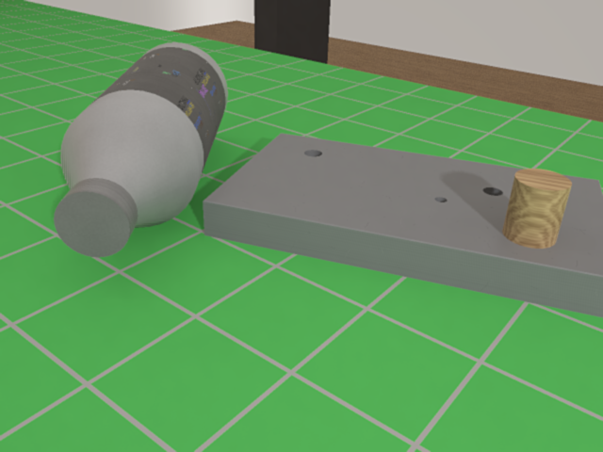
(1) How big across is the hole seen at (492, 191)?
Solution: about 1.0 cm
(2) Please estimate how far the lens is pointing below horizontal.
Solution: about 29°
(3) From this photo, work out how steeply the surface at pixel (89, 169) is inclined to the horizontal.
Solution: about 39°
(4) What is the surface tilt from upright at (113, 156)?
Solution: about 61°
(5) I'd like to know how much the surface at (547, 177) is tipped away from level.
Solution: about 0°
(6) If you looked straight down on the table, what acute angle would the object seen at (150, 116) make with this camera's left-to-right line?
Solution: about 90°
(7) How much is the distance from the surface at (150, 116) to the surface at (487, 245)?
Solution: about 16.3 cm
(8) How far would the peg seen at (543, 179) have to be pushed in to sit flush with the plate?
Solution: about 2.8 cm
